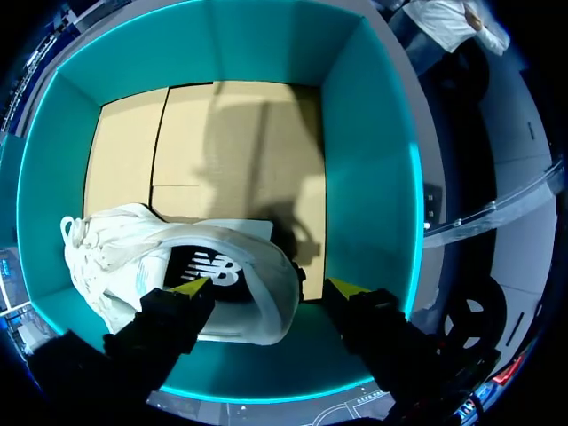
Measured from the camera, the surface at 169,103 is 19.2 centimeters away.
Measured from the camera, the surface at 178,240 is 10.6 centimeters away.
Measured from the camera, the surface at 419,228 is 8.1 centimeters away.
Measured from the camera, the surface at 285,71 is 18.4 centimeters away.
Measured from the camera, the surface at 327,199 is 21.2 centimeters away.
